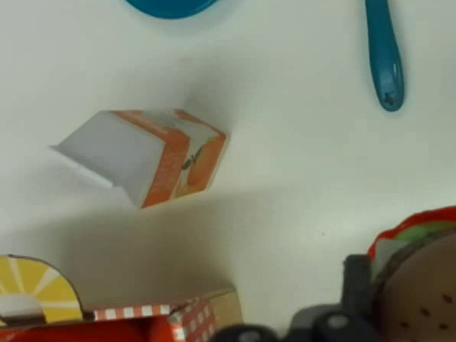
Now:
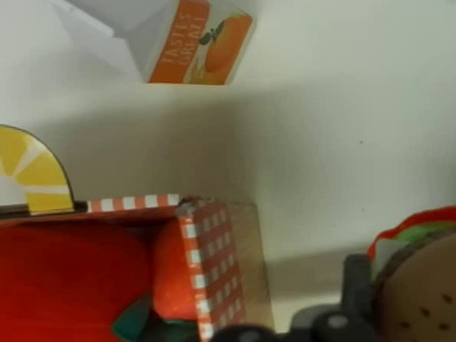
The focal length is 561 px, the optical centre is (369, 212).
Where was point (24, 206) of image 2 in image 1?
[41, 315]
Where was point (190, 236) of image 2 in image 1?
[180, 338]
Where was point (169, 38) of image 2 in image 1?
[156, 174]
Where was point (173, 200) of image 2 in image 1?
[165, 310]
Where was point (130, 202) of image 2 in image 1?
[129, 311]
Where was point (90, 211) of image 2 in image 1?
[97, 319]
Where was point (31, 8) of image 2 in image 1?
[36, 125]
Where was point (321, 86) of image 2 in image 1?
[287, 188]
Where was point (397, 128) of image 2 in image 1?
[352, 223]
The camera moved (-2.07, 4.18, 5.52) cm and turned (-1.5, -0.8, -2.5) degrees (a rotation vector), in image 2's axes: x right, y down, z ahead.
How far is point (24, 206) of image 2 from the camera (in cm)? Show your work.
Same point in image 1: (41, 315)
Lens distortion: small
Corrected for the turn = (41, 315) rotated by (1.5, 0.8, 2.5) degrees = (49, 285)
Parallax in y = 285 - 206 = 79 px
Pixels from centre = 285 - 212 = 73 px
Depth = (focal length * move down - pixels from centre * move ahead) / parallax = (561 * 4.18 - 73 * 5.52) / 79 = (2344.98 - 402.96) / 79 = 1942.02 / 79 = 24.6 cm
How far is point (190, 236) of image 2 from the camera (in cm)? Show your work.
Same point in image 1: (180, 338)
Lens distortion: small
Corrected for the turn = (180, 338) rotated by (1.5, 0.8, 2.5) degrees = (185, 314)
Parallax in y = 314 - 236 = 78 px
Pixels from centre = 314 - 212 = 102 px
Depth = (focal length * move down - pixels from centre * move ahead) / parallax = (561 * 4.18 - 102 * 5.52) / 78 = (2344.98 - 563.04) / 78 = 1781.94 / 78 = 22.8 cm
